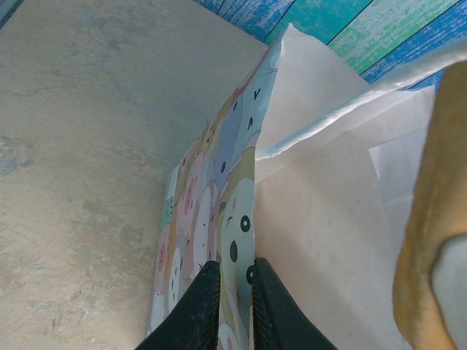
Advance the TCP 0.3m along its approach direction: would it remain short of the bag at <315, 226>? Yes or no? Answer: No.
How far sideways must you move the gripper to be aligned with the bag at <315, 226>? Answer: Right: 0.072m.
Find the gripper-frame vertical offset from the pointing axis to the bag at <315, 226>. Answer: Down: 0.087m.
